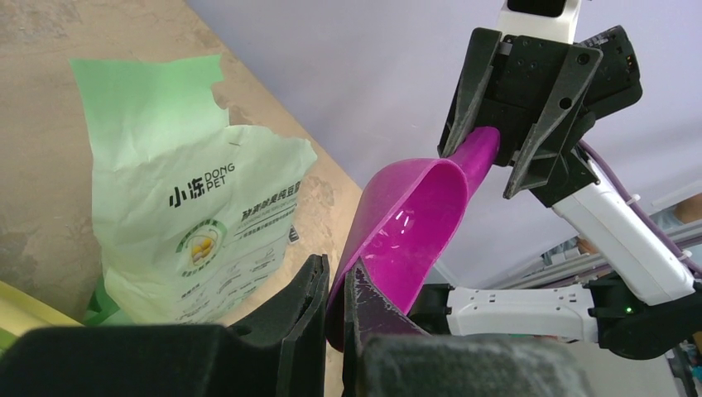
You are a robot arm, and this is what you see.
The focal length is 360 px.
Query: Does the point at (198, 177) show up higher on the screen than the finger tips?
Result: Yes.
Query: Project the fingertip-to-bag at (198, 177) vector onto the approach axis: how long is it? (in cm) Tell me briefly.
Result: Something like 9.9 centimeters.
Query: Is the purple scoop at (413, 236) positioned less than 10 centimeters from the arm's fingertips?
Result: Yes
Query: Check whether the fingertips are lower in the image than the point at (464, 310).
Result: No.
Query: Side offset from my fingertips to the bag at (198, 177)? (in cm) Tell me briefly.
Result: Close to 10.3 centimeters to the left.
